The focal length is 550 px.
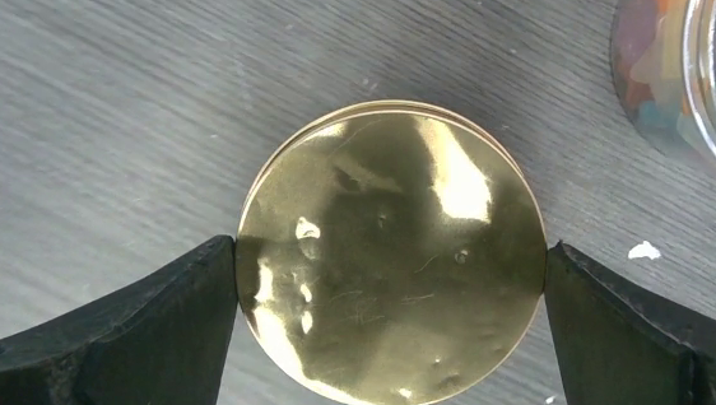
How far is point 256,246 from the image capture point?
0.469ft

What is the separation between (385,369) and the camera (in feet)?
0.484

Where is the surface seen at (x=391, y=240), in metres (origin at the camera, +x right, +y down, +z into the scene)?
(0.009, 0.009, 0.140)

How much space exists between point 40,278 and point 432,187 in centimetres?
15.3

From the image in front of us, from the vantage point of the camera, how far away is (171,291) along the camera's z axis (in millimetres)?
109

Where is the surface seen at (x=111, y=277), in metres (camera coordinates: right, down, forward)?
(-0.087, 0.026, 0.204)

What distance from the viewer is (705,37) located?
0.112m

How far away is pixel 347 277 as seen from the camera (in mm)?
142

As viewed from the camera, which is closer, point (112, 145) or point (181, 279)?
point (181, 279)

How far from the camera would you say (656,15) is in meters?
0.133

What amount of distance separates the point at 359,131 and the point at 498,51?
2.37 inches

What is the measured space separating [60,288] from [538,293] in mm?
167

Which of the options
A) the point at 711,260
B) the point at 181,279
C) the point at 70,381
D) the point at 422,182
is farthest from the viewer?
the point at 711,260

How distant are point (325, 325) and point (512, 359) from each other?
82 mm

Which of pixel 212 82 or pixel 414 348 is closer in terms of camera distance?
pixel 414 348

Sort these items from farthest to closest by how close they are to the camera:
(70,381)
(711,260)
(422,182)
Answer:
(711,260) → (422,182) → (70,381)

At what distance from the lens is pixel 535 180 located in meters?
0.175

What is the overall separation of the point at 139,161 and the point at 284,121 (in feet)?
0.171

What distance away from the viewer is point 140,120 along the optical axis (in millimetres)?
187

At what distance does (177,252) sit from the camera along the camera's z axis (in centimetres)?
19.8

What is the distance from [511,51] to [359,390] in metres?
0.109

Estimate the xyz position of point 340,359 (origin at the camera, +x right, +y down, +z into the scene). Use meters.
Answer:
(-0.004, 0.041, 0.147)

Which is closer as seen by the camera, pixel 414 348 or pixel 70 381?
pixel 70 381
